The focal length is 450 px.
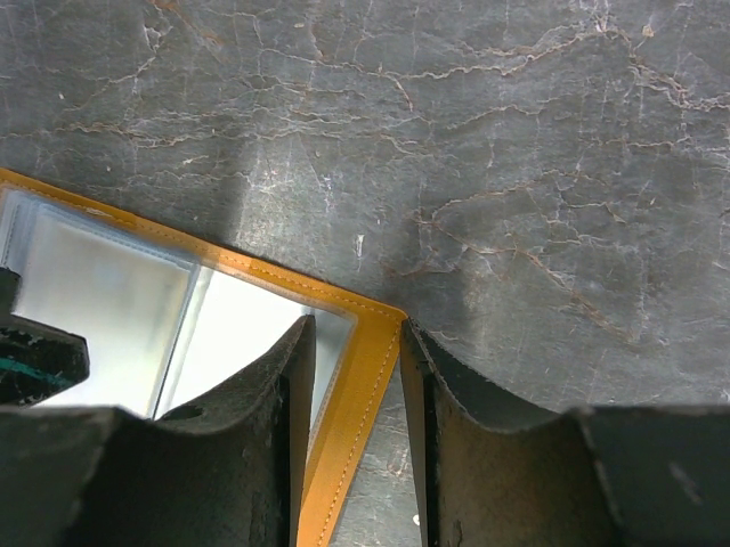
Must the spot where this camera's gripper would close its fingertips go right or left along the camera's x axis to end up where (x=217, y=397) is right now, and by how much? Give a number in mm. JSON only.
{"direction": "left", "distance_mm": 25}

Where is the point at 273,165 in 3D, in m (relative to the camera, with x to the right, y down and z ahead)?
(-0.030, -0.037, 0.151)

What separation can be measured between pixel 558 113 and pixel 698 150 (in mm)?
45

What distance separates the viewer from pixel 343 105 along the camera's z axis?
0.146 meters

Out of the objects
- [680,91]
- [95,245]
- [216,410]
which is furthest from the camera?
[95,245]

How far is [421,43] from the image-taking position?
0.141 metres

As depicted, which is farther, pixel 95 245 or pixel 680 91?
pixel 95 245

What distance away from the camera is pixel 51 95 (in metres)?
0.154

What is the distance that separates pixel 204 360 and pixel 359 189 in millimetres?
83

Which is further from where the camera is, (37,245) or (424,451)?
(37,245)

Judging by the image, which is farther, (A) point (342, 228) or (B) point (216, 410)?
(A) point (342, 228)

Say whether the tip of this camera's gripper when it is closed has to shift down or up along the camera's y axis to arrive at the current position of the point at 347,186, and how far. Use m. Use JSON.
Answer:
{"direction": "up", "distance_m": 0.047}

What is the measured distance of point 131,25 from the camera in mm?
148

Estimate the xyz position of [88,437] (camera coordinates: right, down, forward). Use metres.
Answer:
(-0.020, 0.012, 0.033)

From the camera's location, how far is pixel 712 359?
146 millimetres

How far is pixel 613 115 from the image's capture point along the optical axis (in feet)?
0.455

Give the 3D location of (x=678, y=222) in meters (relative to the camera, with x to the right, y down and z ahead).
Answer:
(0.101, -0.017, 0.141)

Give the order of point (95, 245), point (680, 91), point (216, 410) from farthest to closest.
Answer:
point (95, 245), point (680, 91), point (216, 410)

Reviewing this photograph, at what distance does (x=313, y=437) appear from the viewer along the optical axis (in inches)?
6.42

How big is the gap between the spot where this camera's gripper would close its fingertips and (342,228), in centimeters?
3.4

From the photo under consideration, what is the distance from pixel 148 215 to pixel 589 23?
15.7 cm

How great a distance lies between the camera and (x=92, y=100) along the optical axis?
153 millimetres

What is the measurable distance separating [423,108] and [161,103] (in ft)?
0.291

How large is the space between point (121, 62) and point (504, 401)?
160 millimetres

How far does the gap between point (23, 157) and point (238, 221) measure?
0.082m

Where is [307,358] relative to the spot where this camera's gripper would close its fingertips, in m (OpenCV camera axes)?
(-0.013, 0.005, -0.027)

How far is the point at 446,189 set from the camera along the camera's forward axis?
0.481 ft
